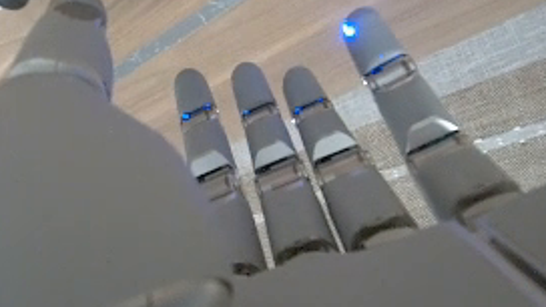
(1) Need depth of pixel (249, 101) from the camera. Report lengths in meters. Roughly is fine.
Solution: 0.14 meters
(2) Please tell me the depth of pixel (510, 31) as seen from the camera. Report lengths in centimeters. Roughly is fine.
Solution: 45 centimeters
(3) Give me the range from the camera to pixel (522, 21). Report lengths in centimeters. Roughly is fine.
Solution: 45 centimeters
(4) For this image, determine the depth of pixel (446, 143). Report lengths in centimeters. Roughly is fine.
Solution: 10 centimeters
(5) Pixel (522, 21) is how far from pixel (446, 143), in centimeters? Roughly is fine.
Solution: 40 centimeters
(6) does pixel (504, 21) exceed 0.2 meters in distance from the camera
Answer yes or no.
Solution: Yes
